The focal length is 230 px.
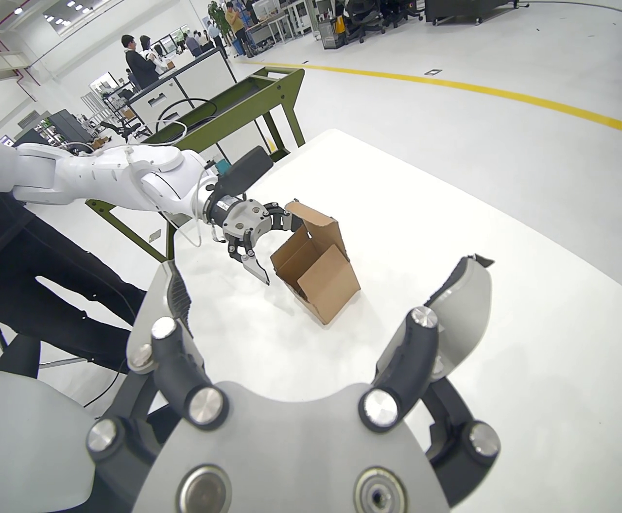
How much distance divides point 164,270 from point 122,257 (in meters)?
2.369

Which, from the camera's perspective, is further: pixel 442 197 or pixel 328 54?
pixel 328 54

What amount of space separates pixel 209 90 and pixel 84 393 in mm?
2041

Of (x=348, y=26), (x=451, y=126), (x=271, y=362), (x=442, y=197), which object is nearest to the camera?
(x=271, y=362)

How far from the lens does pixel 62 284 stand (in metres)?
0.766

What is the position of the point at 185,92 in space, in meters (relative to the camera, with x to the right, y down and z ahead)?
(-0.813, -1.033, 1.520)

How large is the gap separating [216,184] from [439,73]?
251.4 centimetres

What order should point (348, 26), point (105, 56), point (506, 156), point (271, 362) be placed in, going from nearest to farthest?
point (271, 362) → point (506, 156) → point (348, 26) → point (105, 56)

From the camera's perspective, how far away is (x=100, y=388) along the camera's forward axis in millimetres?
1186

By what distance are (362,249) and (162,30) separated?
693.3 centimetres

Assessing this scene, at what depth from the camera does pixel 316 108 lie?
242.2 cm

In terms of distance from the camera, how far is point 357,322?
342mm

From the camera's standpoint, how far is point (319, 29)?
3645mm

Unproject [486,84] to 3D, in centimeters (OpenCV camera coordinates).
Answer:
(133.6, -119.6, 160.9)

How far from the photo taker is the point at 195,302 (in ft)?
1.630

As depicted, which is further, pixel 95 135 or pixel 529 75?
pixel 95 135

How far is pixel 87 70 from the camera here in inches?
171.69

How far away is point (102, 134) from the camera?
180.85 inches

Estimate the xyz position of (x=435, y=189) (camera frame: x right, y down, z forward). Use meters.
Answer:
(0.242, -0.104, 0.428)

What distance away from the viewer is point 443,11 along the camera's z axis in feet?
8.578

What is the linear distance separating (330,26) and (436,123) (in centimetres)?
327.8

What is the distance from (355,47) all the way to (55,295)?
433.4cm

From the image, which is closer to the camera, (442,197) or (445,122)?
(442,197)
